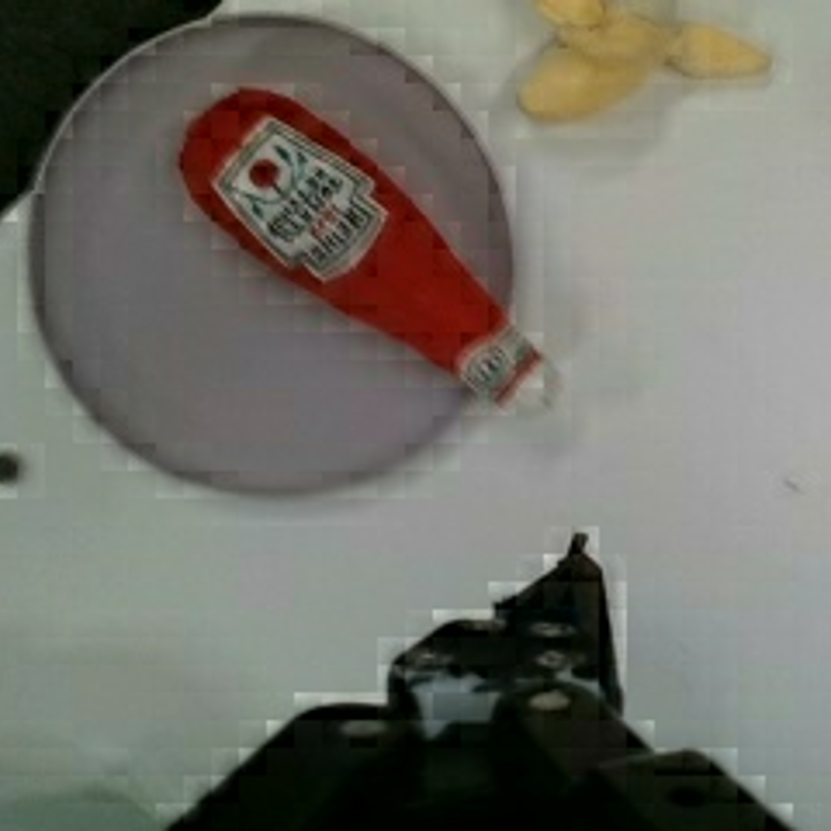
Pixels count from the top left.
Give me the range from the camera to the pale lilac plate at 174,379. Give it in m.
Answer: 0.512
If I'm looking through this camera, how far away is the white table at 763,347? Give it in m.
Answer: 0.556
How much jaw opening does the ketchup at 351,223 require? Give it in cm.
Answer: 6.0
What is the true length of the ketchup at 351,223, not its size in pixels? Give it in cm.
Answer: 20.3
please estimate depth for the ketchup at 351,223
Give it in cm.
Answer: 48.4
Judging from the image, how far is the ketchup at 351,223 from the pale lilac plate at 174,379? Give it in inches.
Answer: 4.6
